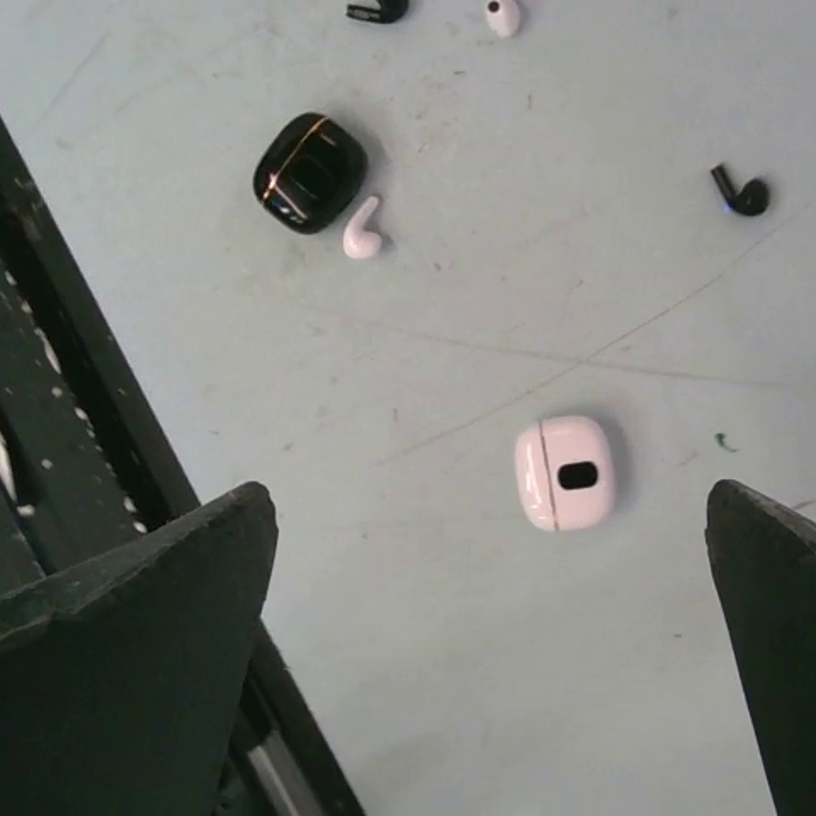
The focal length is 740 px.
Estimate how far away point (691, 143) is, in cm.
34.5
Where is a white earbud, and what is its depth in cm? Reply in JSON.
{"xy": [361, 242], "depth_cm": 35.2}
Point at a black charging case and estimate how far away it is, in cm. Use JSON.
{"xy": [311, 169], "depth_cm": 34.1}
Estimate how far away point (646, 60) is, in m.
0.345
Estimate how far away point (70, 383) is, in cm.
38.3
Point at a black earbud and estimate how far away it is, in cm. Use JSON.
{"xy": [747, 203], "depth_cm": 33.9}
